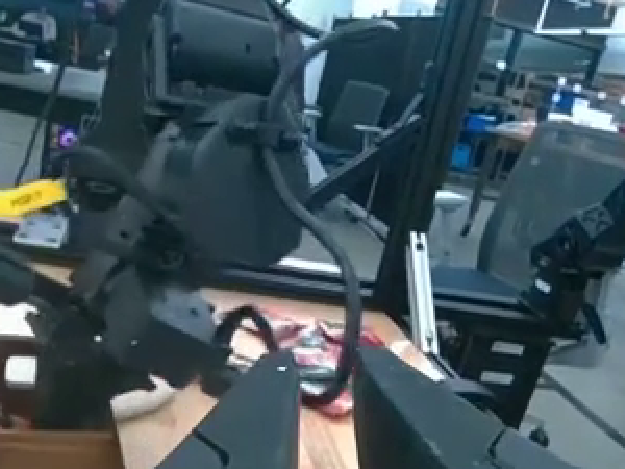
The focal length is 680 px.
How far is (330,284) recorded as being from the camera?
32.69 inches

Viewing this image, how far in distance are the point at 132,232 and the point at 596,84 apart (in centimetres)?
505.4

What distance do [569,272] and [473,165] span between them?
3.869 m

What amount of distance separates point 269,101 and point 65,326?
16.4cm

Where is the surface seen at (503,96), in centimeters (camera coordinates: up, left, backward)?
(97.7, -134.3, -494.8)

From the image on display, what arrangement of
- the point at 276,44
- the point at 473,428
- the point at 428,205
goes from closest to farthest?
the point at 473,428
the point at 276,44
the point at 428,205

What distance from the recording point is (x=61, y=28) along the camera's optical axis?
1.321m

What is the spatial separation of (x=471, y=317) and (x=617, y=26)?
15.642ft

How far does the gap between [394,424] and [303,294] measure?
2.362ft

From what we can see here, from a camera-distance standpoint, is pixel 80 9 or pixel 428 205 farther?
pixel 80 9

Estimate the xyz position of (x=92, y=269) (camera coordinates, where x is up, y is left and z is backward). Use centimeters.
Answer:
(-1.9, 12.0, -36.0)

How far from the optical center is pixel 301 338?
0.681m

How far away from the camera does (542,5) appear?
4.942 metres

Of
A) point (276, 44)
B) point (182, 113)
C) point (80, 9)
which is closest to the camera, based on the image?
point (182, 113)

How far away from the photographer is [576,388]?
114.45 inches

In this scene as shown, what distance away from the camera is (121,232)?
358 millimetres

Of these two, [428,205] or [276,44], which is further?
[428,205]

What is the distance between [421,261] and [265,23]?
47.5 centimetres

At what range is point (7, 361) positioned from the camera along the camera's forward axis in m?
0.401

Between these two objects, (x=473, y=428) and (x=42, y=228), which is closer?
(x=473, y=428)

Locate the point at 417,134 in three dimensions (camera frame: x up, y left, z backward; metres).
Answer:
(0.117, -0.121, -0.807)

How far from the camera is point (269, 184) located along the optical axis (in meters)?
0.308

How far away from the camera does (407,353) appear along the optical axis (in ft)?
2.345
